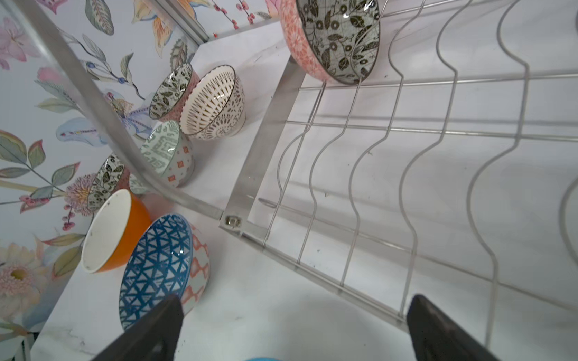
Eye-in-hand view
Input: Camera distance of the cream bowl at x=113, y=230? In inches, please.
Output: Maybe 15.4 inches.
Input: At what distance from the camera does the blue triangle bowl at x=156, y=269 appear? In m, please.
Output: The camera is 0.300 meters from the blue triangle bowl at x=156, y=269.
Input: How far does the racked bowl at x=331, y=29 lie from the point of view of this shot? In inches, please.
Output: That's 9.6 inches.
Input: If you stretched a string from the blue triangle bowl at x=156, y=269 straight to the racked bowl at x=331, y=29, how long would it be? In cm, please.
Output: Around 34.0 centimeters.
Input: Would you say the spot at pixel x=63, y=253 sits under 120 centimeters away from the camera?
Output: yes
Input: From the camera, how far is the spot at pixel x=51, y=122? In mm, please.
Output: Around 466 millimeters.
